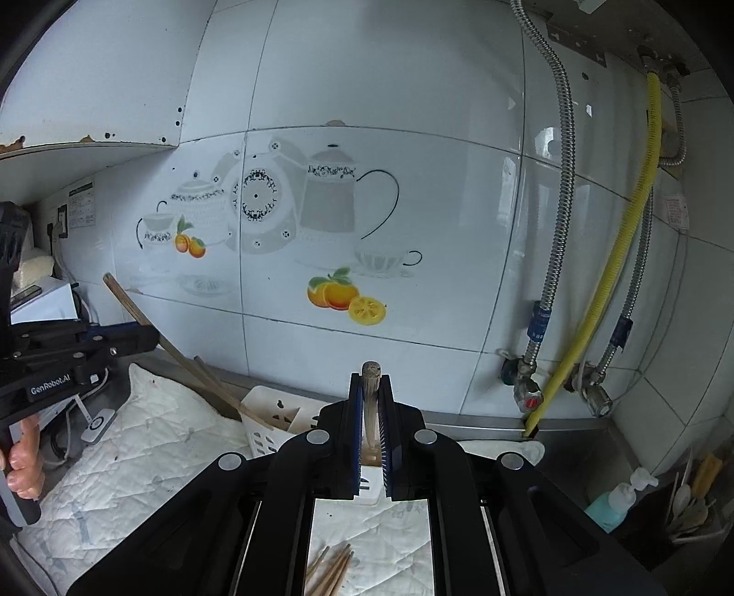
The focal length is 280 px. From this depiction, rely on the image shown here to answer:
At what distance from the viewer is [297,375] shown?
402mm

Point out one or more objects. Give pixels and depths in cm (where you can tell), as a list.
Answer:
- holder (271,413): 36.5 cm
- teal soap bottle (613,504)
- white appliance (44,298)
- yellow hose (610,284)
- quilted white cloth (152,440): 35.5 cm

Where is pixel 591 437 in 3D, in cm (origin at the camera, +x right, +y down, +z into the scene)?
(40.3, 22.5, 34.6)

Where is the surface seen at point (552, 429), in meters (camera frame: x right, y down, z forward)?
(0.297, 0.187, 0.350)

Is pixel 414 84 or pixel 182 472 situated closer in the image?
pixel 414 84

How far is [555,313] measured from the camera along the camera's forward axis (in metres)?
0.310

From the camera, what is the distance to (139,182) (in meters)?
0.317

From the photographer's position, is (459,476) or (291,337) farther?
(291,337)

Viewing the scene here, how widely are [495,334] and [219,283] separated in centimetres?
38.1

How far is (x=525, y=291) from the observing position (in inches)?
12.13

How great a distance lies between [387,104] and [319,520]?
20.73 inches

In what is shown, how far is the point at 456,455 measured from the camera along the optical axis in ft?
0.225

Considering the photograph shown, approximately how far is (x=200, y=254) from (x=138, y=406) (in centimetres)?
36.2

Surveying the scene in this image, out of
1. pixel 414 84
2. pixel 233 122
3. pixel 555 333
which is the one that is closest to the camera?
pixel 414 84

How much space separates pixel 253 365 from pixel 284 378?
54 millimetres

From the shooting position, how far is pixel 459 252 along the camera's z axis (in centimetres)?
30.5

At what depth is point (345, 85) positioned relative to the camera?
9.72 inches

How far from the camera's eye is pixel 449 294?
325 millimetres
